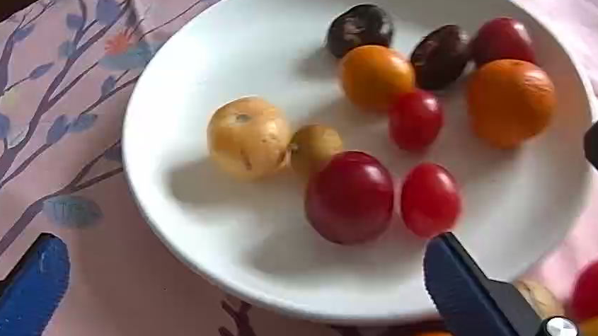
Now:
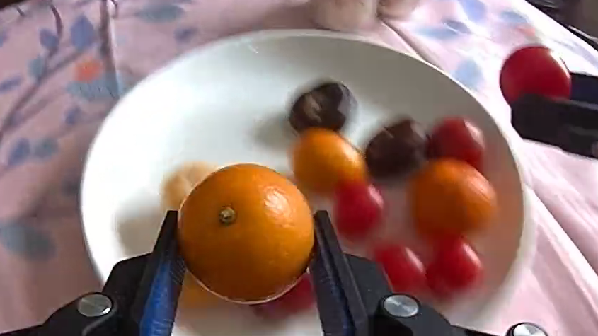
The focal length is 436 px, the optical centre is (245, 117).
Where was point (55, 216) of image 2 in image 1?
[100, 181]
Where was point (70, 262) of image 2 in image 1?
[120, 222]
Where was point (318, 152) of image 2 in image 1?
[365, 67]
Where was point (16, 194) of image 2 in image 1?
[58, 168]
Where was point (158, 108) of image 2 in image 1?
[193, 57]
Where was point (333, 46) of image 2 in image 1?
out of view
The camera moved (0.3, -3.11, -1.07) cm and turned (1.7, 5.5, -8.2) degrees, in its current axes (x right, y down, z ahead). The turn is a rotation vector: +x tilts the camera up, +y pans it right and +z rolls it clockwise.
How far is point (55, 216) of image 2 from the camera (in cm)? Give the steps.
Same point in image 1: (100, 181)
Lens distortion: too large to triangulate
Depth by eye ~ 25.1 cm
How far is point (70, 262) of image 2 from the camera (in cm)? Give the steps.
Same point in image 1: (120, 222)
Lens distortion: too large to triangulate
Depth by eye ~ 22.5 cm
